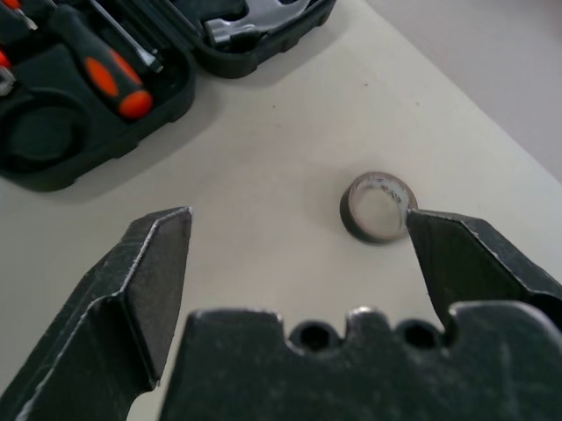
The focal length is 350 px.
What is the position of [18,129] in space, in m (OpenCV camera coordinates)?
(-0.165, -0.052, 0.219)

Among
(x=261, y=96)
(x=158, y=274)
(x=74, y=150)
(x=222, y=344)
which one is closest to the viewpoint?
(x=222, y=344)

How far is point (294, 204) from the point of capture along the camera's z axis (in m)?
0.246

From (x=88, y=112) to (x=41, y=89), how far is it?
0.033 m

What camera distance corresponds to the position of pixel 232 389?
45mm

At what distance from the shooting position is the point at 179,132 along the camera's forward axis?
252 millimetres

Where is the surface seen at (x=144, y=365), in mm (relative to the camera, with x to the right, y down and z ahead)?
(-25, 29, 66)

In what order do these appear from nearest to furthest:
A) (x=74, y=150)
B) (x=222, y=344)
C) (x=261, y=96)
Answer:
1. (x=222, y=344)
2. (x=74, y=150)
3. (x=261, y=96)

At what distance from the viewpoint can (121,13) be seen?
0.834ft

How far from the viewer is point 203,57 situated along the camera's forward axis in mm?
258

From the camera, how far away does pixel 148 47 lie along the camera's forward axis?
0.250 metres

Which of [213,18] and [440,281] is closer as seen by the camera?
[440,281]

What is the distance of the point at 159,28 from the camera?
0.811ft

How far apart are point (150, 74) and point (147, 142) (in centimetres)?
4.8

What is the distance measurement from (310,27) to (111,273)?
293 millimetres

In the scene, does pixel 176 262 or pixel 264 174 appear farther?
pixel 264 174

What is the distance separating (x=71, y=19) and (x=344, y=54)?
20.8 centimetres

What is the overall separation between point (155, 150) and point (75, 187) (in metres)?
0.057

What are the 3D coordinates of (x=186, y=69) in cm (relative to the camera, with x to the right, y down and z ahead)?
(-6.5, -10.0, 24.5)

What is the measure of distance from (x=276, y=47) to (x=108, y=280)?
0.262m

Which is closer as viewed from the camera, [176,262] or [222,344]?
[222,344]

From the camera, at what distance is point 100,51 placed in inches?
9.13

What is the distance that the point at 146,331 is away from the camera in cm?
6.5
